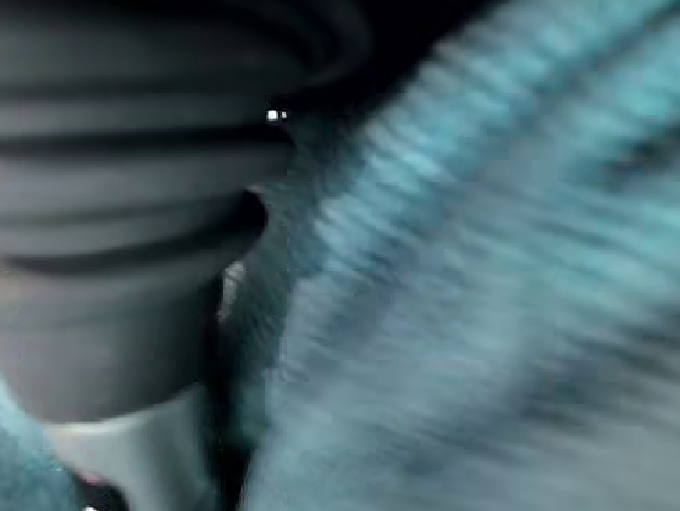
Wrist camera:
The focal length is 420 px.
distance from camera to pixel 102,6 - 66 mm
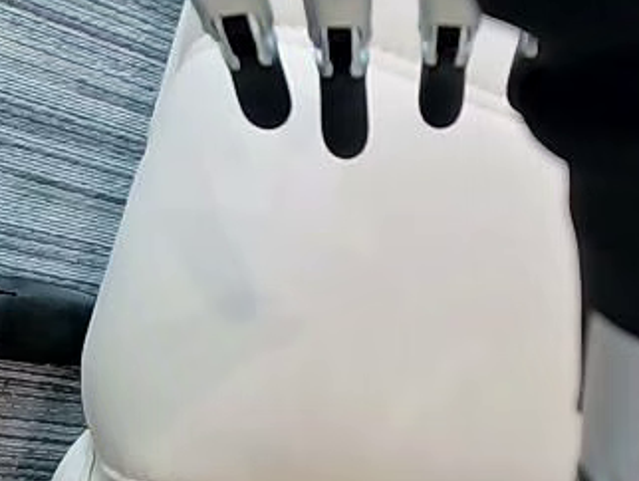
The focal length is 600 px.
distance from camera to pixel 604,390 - 69 mm
